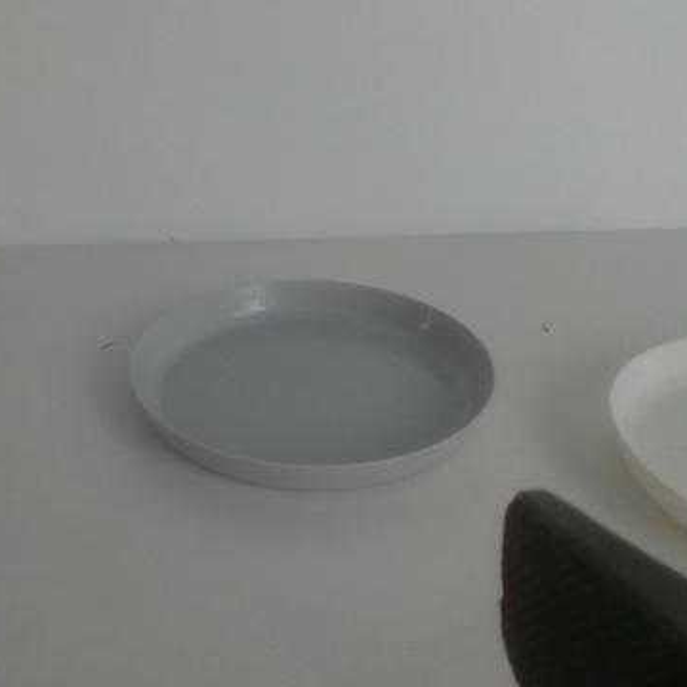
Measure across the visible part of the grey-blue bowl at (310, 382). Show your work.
Actual span: about 18.6 cm
Edges: (132, 385), (493, 385)
Apparent span = 493 - 132 = 361 px
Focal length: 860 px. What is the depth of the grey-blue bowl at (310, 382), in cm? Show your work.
Depth = focal length * actual span / apparent span = 860 * 18.6 / 361 = 44.3 cm
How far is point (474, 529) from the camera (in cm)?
36.3
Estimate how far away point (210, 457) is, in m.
0.394
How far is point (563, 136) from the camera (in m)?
0.604
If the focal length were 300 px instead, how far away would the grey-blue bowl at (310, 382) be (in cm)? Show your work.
Depth = focal length * actual span / apparent span = 300 * 18.6 / 361 = 15.5 cm
